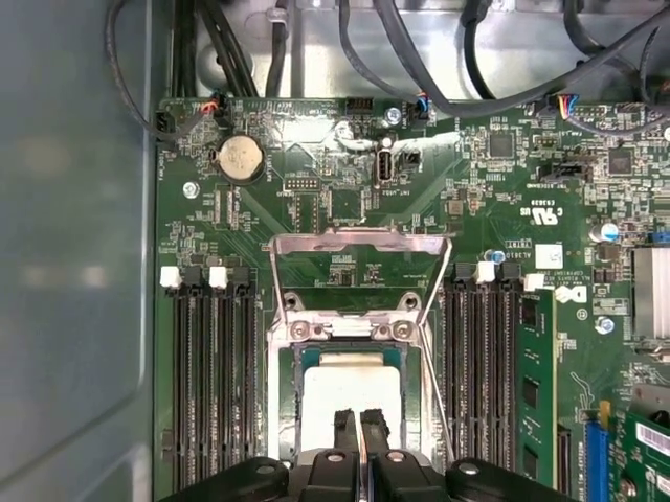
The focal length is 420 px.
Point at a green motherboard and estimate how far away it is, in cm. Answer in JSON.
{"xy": [262, 213], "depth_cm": 19.3}
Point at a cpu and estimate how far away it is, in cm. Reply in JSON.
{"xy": [352, 379], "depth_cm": 18.3}
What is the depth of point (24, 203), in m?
0.112
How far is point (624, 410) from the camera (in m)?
0.175
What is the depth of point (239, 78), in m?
0.205
